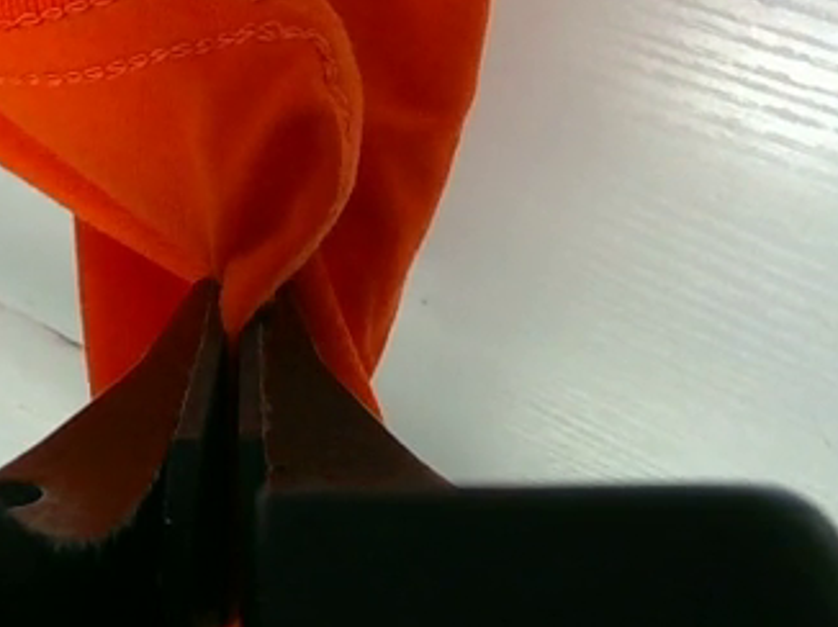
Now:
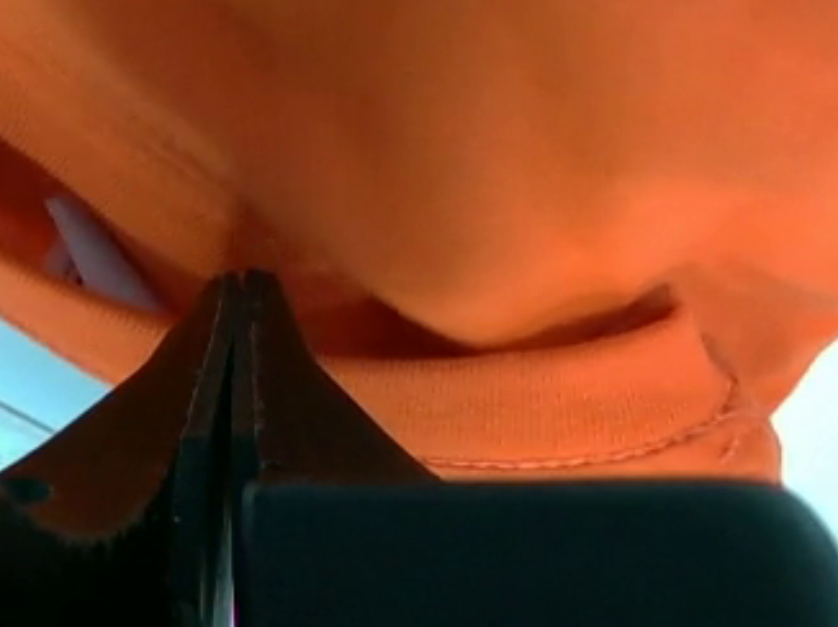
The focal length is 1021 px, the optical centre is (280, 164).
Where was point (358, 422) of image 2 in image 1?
on the gripper
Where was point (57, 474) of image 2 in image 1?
on the gripper
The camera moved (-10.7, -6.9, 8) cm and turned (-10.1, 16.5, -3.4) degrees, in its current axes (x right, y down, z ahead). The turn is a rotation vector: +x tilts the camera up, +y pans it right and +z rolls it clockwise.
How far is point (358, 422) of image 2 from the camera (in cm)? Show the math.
Match in image 1: it moves with the camera, so can't triangulate
Estimated depth: about 9.1 cm
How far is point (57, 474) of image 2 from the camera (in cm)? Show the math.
Match in image 1: it moves with the camera, so can't triangulate
Estimated depth: about 7.9 cm
